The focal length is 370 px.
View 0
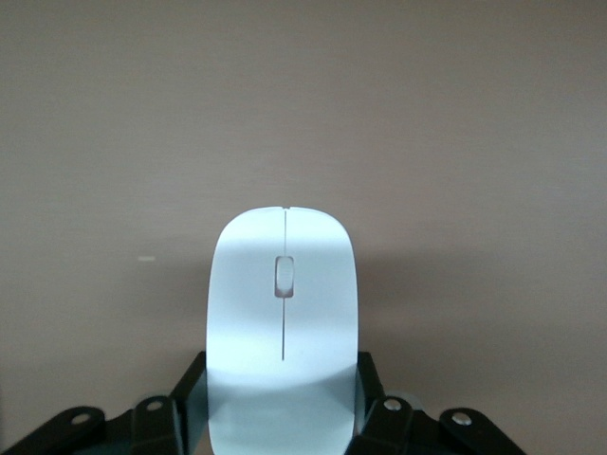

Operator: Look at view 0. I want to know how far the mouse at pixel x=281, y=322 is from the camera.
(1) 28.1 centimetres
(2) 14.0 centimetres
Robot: (2) 14.0 centimetres
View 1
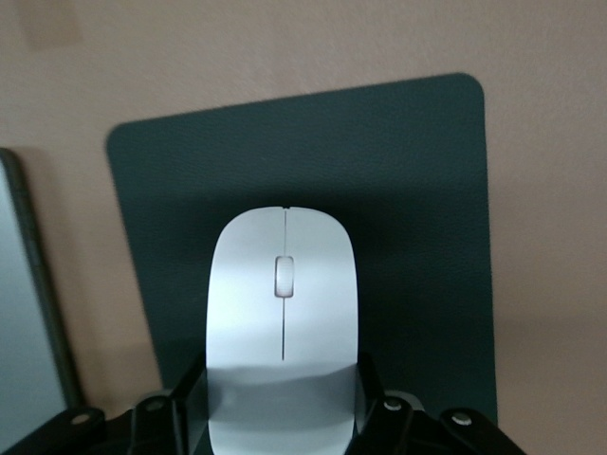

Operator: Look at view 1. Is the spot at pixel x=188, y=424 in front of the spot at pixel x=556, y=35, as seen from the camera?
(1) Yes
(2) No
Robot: (1) Yes
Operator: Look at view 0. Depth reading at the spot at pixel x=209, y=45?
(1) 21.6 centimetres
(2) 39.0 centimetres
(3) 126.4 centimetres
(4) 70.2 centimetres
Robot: (1) 21.6 centimetres
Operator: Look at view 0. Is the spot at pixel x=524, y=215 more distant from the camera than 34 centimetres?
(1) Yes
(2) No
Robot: (2) No
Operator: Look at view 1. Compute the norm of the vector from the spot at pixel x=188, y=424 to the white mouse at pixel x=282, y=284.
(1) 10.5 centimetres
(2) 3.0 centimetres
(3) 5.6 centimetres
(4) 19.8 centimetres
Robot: (3) 5.6 centimetres
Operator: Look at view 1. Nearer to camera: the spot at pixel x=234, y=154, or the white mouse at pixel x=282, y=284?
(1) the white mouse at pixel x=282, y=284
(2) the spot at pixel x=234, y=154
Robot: (1) the white mouse at pixel x=282, y=284
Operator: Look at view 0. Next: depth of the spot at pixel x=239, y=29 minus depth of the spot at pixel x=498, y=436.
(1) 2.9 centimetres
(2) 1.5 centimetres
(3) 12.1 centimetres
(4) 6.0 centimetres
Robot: (3) 12.1 centimetres
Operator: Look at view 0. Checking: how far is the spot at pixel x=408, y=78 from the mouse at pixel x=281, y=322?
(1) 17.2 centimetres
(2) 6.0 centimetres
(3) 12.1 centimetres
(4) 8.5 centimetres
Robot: (1) 17.2 centimetres
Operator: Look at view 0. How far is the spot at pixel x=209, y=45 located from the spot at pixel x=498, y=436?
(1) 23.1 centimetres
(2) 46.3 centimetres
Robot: (1) 23.1 centimetres
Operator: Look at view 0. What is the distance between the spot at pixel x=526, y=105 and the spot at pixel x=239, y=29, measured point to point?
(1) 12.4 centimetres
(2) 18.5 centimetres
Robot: (2) 18.5 centimetres
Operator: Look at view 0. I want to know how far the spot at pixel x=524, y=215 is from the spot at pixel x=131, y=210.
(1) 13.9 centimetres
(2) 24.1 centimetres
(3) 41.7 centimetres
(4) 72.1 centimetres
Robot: (2) 24.1 centimetres
